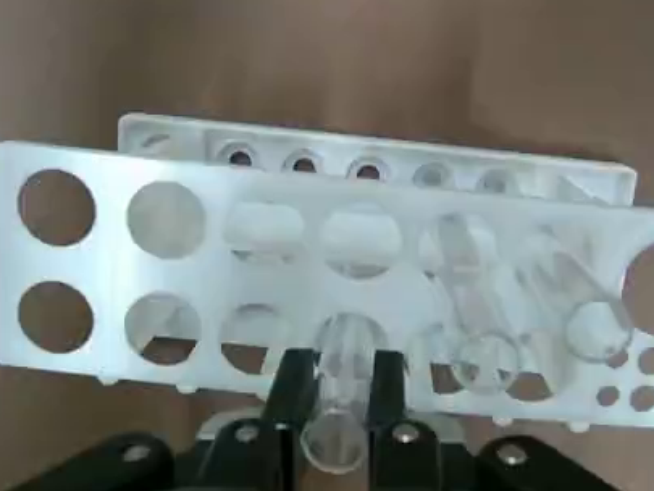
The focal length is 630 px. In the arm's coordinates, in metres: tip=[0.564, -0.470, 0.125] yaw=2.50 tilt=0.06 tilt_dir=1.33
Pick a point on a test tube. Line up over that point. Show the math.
Test tube: at (338, 406)
Spot straight below the gripper: (346, 384)
Offset right in the picture ≈ 0.000 m
Offset up in the picture ≈ 0.007 m (as if seen from straight overhead; perspective puts the point's pixel below the landing spot)
Picture right, in the arm's axes = (cos(yaw), sin(yaw)) = (cos(2.50), sin(2.50)) = (-0.801, 0.598)
Picture up, in the arm's axes = (-sin(yaw), cos(yaw)) = (-0.598, -0.801)
Move = offset right · picture right + offset up · picture up = 0.000 · (-0.801, 0.598) + 0.007 · (-0.598, -0.801) = (-0.004, -0.006) m
Goal = tip + move = (0.564, -0.470) + (-0.004, -0.006) = (0.560, -0.476) m
Distance to move = √((-0.004)² + (-0.006)²) = 0.007 m
Lined up before the move (within 0.02 m)? 0.007 < 0.02, so yes
